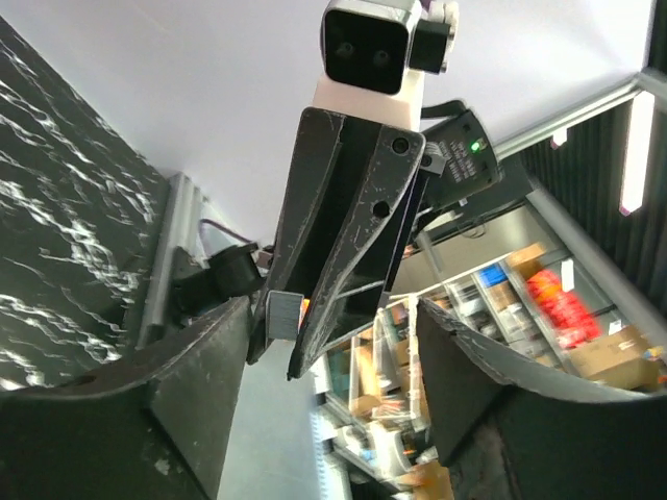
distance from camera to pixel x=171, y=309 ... 22.9 in
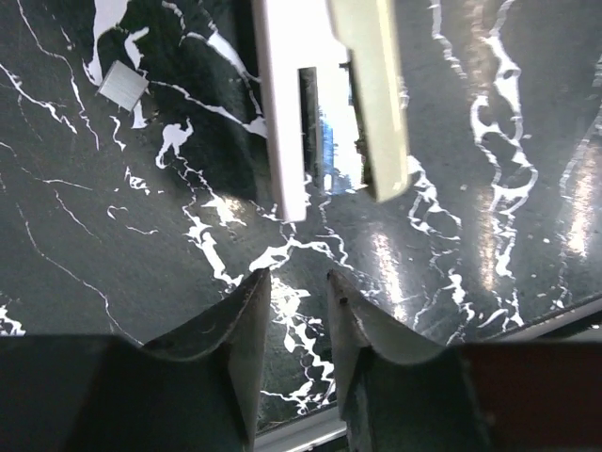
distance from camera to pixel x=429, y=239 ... 8.3 in
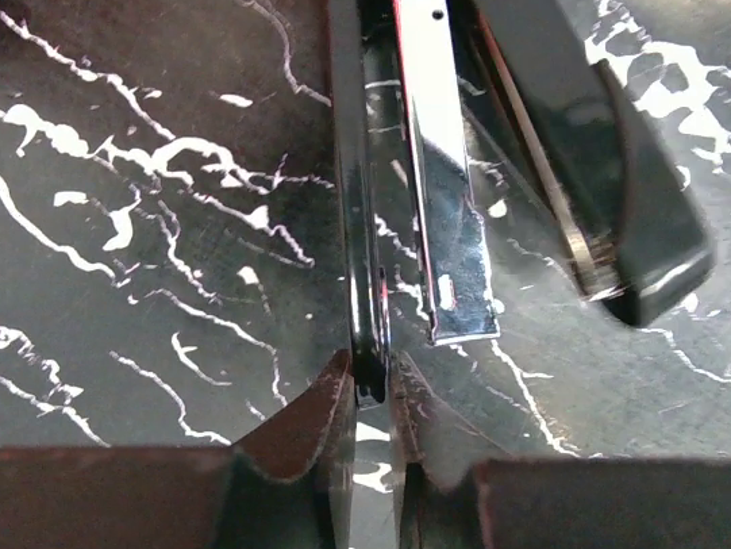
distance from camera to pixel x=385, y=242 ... 7.3 in
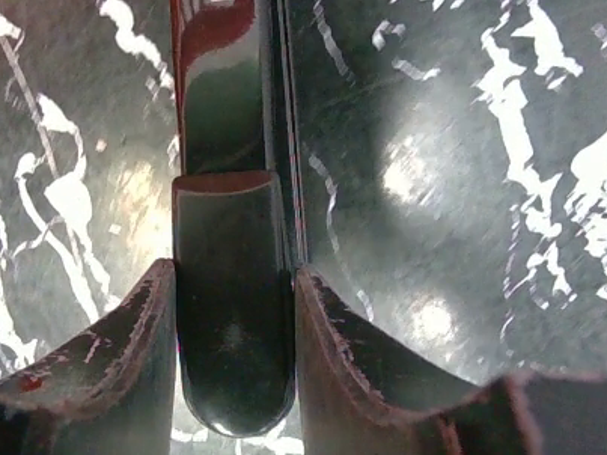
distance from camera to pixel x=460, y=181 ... 7.5 in
